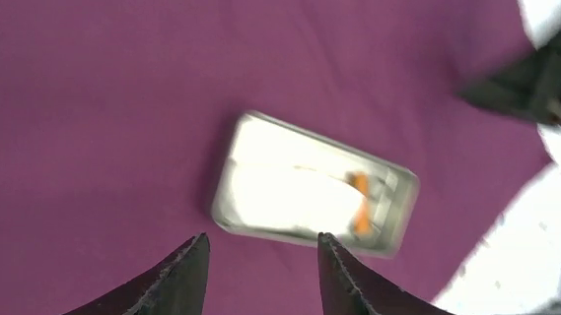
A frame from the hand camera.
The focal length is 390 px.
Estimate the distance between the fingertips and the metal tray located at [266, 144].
Approximately 16.6 cm.
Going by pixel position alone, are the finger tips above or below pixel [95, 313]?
Above.
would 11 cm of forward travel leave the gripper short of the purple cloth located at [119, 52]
Yes.
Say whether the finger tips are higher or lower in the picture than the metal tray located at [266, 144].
Lower.
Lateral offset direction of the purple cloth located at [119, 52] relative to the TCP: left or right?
Left.
